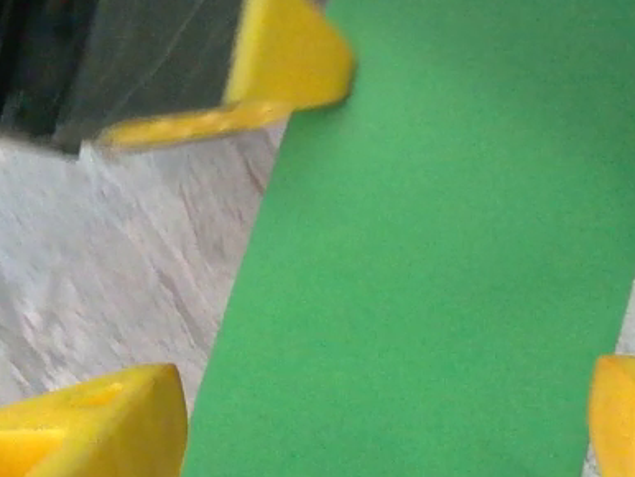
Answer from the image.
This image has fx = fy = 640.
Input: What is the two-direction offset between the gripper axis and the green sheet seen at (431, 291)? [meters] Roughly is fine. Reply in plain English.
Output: It's 0.01 metres right and 0.03 metres down.
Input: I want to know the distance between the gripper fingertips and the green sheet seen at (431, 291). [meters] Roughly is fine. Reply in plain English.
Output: My estimate: 0.07 metres.
